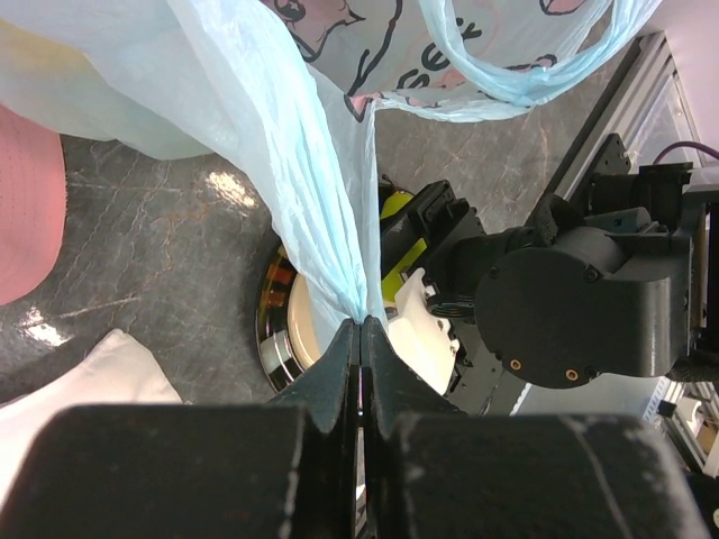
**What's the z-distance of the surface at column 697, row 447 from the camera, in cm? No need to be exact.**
The surface at column 697, row 447 sits 88 cm from the camera.

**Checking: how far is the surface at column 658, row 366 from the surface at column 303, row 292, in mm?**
The estimated distance from the surface at column 303, row 292 to the surface at column 658, row 366 is 269 mm.

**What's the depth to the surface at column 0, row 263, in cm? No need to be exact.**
From where the picture was taken, the surface at column 0, row 263 is about 24 cm away.

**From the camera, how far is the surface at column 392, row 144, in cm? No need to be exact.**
The depth of the surface at column 392, row 144 is 42 cm.

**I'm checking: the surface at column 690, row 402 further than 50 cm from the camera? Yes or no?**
yes

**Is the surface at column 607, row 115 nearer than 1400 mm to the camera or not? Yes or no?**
yes

